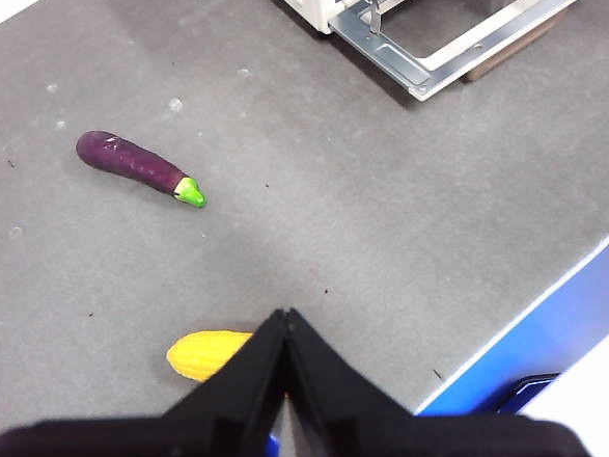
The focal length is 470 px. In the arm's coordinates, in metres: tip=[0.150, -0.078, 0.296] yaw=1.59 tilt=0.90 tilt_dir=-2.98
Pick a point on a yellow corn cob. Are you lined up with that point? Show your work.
Yellow corn cob: at (205, 354)
Going straight down, the gripper lands at: (354, 451)
Offset right in the picture ≈ -0.114 m
Offset up in the picture ≈ 0.071 m
Picture right, in the arm's axes = (cos(yaw), sin(yaw)) = (cos(1.59), sin(1.59)) = (-0.019, 1.000)
Picture up, in the arm's axes = (-sin(yaw), cos(yaw)) = (-1.000, -0.019)
Move = offset right * picture right + offset up * picture up = -0.114 * (-0.019, 1.000) + 0.071 * (-1.000, -0.019) = (-0.069, -0.115) m
New position = tip + move = (0.150, -0.078) + (-0.069, -0.115) = (0.081, -0.193) m
Distance to move = sqrt((-0.069)^2 + (-0.115)^2) = 0.134 m
Lined up (within 0.02 m)? 0.134 >= 0.02, so no
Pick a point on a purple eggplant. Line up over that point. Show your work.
Purple eggplant: at (137, 165)
Going straight down, the gripper lands at: (354, 451)
Offset right in the picture ≈ -0.202 m
Offset up in the picture ≈ 0.274 m
Picture right, in the arm's axes = (cos(yaw), sin(yaw)) = (cos(1.59), sin(1.59)) = (-0.019, 1.000)
Picture up, in the arm's axes = (-sin(yaw), cos(yaw)) = (-1.000, -0.019)
Move = offset right * picture right + offset up * picture up = -0.202 * (-0.019, 1.000) + 0.274 * (-1.000, -0.019) = (-0.270, -0.207) m
New position = tip + move = (0.150, -0.078) + (-0.270, -0.207) = (-0.120, -0.285) m
Distance to move = sqrt((-0.270)^2 + (-0.207)^2) = 0.340 m
Lined up before the move (within 0.02 m)? 0.340 >= 0.02, so no
